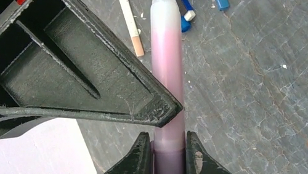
1. Distance of the pink pen at [166, 48] from the lens?
0.128 meters
2. From the camera, how far is the spot at pixel [26, 124]?
0.171 meters
3. Tell me if the spot at pixel [29, 96] is farther away than the spot at pixel [4, 168].
No
4. Guess how far the spot at pixel [209, 113] is from the lens.
0.349 meters
